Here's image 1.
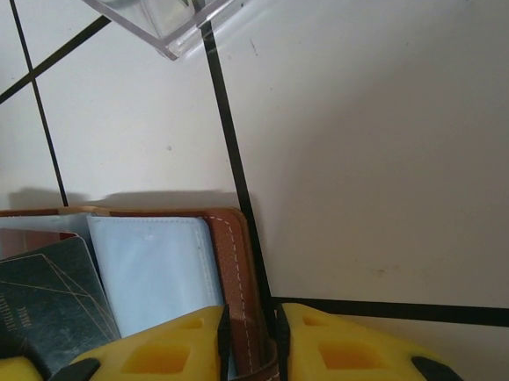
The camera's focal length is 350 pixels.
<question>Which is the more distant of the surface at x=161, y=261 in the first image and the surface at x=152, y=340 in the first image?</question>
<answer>surface at x=161, y=261 in the first image</answer>
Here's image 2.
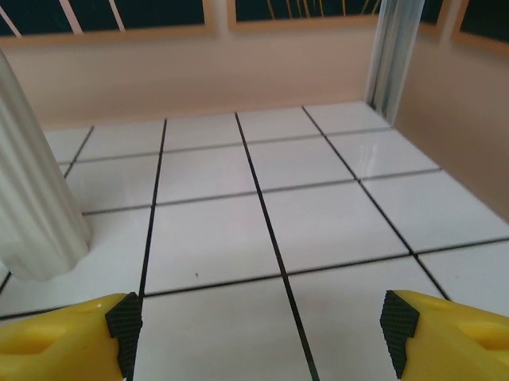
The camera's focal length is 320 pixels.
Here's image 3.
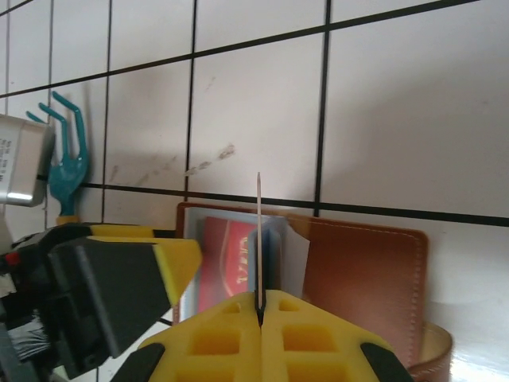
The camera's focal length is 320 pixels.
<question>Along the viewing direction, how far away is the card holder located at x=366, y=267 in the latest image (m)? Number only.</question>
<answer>0.160</answer>
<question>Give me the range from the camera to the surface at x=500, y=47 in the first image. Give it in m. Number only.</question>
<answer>0.062</answer>
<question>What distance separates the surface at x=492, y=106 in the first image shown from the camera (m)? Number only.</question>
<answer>0.064</answer>
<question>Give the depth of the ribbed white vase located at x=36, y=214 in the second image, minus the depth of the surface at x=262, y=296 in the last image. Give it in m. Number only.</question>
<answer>0.114</answer>
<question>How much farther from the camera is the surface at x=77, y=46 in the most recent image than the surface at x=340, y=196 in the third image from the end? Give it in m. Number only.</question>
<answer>0.218</answer>
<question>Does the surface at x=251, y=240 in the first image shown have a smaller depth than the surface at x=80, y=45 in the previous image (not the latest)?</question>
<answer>yes</answer>
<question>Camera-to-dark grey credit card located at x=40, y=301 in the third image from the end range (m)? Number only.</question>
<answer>0.132</answer>
